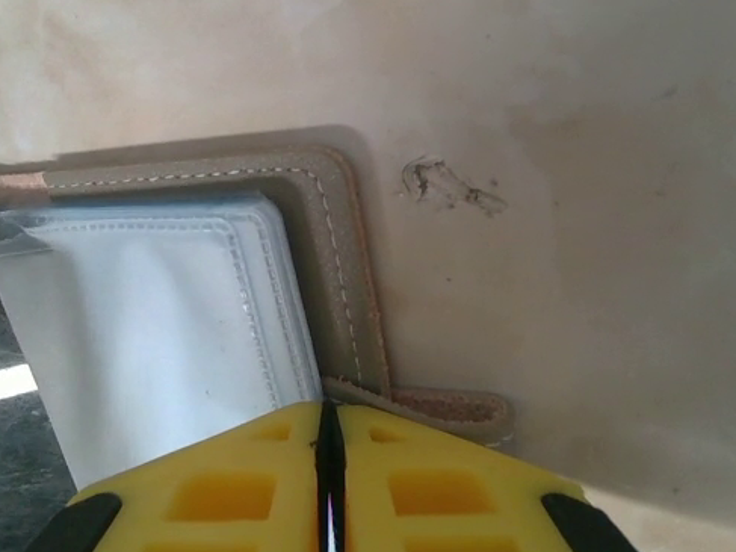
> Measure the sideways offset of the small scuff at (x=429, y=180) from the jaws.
Estimate: 1.3 cm right.
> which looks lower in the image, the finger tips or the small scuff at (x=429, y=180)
In the image, the finger tips appear lower than the small scuff at (x=429, y=180).
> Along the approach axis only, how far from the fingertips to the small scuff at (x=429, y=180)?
About 0.6 cm along the axis.
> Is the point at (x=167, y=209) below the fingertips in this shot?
No.
